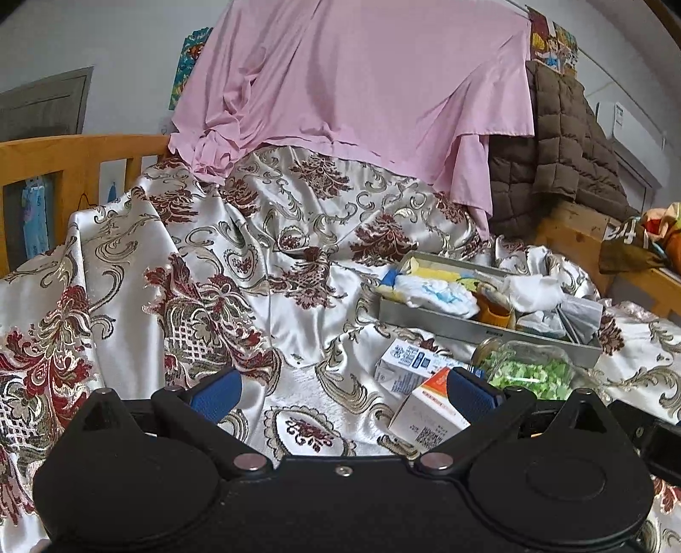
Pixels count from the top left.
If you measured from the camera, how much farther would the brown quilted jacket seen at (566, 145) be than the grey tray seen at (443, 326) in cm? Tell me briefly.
Just about 24.8 centimetres.
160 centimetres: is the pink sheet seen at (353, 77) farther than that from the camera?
No.
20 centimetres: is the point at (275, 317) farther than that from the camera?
Yes.
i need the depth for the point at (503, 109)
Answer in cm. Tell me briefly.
Close to 80.1 centimetres.
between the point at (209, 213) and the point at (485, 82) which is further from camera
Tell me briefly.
The point at (485, 82), I'd say.
